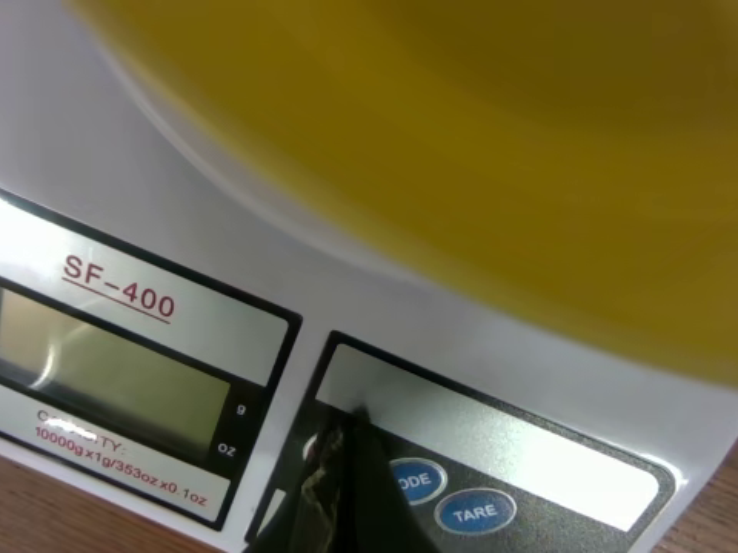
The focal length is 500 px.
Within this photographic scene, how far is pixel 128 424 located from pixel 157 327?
0.96 inches

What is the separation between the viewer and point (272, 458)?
0.328 feet

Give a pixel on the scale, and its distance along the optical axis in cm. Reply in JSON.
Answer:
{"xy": [65, 139], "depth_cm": 8.6}

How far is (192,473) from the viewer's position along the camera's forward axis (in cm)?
10.4

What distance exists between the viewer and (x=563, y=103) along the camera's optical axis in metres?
0.093

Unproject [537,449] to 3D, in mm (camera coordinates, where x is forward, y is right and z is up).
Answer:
(92, 31, -32)

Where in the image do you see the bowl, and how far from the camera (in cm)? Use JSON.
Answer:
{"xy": [511, 139], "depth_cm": 9.1}

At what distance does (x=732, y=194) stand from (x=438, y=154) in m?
0.055

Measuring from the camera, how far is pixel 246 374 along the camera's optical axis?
0.310ft

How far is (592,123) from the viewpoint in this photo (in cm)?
9.3

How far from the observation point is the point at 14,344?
0.099 metres

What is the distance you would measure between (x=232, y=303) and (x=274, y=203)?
2.1 cm

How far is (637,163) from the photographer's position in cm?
9.2

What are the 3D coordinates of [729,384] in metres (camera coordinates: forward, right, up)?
(0.087, 0.063, -0.019)

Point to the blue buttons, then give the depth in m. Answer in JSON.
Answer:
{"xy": [477, 509], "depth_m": 0.097}

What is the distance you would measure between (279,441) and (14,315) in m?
0.058

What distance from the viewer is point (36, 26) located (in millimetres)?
82
